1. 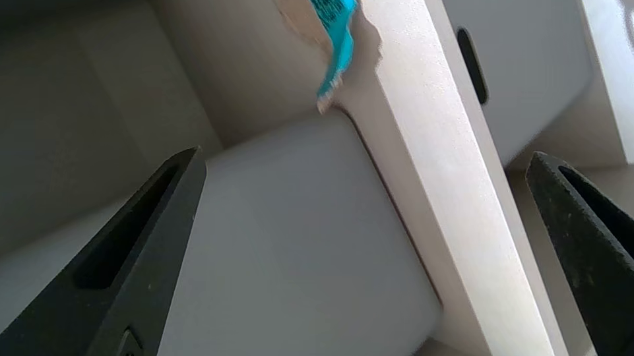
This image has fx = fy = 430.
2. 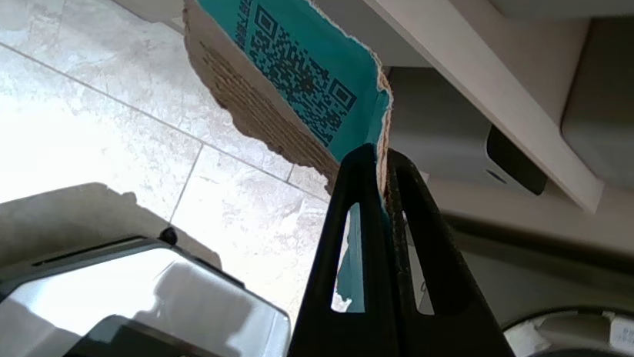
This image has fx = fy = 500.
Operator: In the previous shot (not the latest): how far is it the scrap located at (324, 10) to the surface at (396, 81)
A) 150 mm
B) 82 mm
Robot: B
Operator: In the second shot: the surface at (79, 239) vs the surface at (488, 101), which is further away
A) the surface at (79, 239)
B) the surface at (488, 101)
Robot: A
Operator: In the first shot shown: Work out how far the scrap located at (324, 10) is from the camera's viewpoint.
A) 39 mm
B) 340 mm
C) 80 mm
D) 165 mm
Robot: B
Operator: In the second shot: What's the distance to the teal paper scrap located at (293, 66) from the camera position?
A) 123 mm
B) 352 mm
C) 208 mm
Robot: A
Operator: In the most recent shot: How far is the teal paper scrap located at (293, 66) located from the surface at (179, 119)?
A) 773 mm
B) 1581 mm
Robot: A
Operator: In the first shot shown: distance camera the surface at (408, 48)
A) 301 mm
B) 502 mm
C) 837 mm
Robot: A
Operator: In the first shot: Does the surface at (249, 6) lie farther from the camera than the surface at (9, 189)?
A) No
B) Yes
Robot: A
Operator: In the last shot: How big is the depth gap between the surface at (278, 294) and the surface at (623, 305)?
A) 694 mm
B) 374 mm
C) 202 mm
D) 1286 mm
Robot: C
